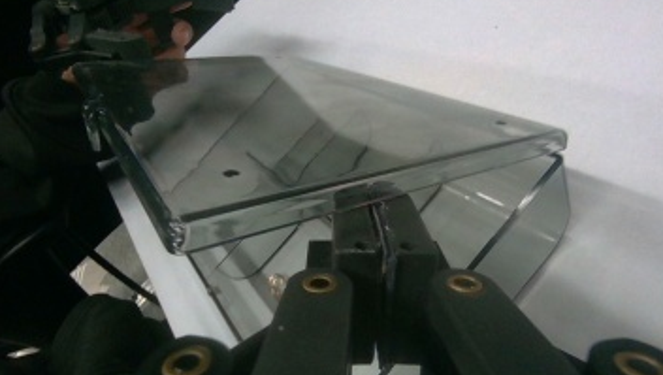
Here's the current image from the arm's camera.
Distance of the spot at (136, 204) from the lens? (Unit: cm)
36.7 cm

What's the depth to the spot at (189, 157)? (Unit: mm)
102 mm

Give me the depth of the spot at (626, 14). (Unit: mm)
209 mm

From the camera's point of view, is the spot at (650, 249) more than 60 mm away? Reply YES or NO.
YES

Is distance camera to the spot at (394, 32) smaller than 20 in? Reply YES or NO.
YES

